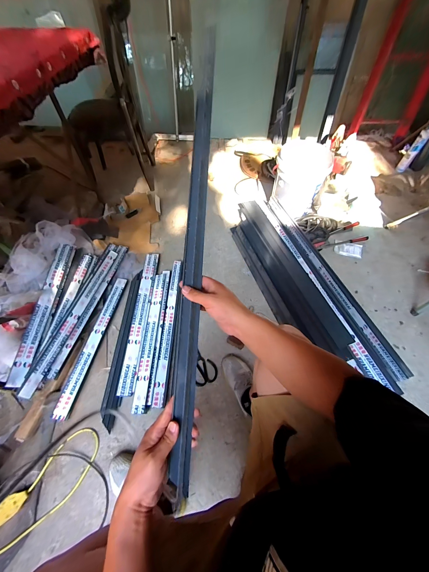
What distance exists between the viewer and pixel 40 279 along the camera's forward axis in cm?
107.2

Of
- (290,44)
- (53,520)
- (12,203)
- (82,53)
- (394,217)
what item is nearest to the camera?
(53,520)

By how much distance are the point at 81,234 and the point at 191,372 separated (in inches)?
44.15

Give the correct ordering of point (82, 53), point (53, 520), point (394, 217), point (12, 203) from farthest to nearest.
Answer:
point (394, 217) > point (12, 203) > point (82, 53) > point (53, 520)

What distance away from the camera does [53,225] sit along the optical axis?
109.8 centimetres

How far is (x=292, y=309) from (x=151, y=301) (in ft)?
2.26

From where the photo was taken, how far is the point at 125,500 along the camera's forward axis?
35.8 cm

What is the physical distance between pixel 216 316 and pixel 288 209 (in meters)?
1.23

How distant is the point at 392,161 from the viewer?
196.4 cm

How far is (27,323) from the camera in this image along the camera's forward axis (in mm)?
996

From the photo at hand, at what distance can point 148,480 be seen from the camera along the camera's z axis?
368 mm

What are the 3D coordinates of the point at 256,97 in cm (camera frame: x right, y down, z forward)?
(37.6, -170.7, 200.4)

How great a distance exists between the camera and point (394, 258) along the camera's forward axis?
4.526 ft

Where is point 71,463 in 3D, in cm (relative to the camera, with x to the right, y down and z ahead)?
(-52.8, 65.3, 81.5)

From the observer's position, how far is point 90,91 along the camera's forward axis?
190.5 cm

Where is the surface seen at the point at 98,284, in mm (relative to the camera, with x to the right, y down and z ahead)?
(-585, -6, 1118)

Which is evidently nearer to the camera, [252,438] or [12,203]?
[252,438]

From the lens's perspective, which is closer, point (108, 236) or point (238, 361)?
point (238, 361)

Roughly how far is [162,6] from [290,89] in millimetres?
1119

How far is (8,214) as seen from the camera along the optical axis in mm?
1160

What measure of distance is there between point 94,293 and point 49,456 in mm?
660

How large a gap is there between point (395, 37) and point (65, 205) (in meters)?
2.71
